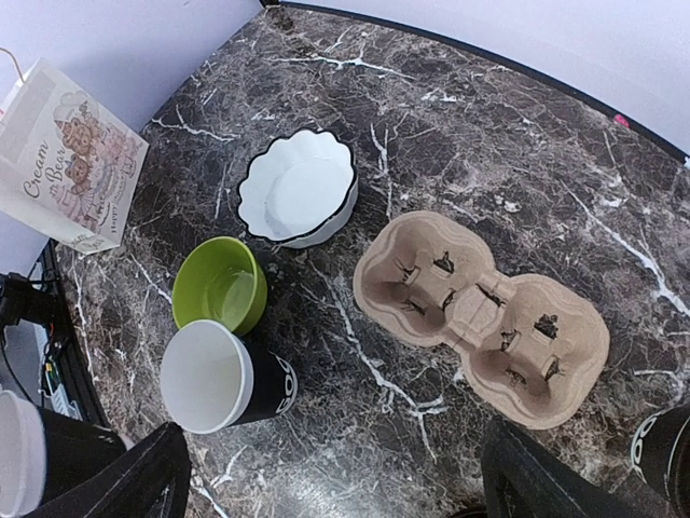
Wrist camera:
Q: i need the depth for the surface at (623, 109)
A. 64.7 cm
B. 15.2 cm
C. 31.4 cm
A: C. 31.4 cm
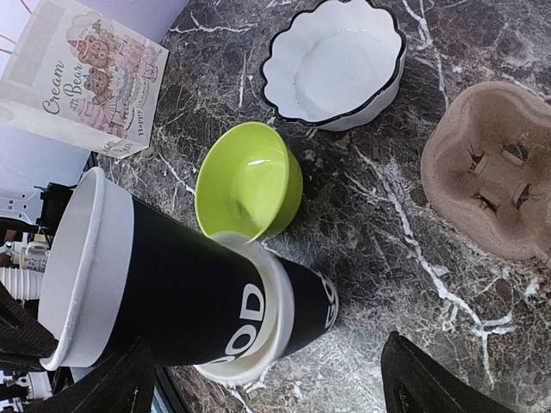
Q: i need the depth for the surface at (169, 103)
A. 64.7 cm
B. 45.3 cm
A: B. 45.3 cm
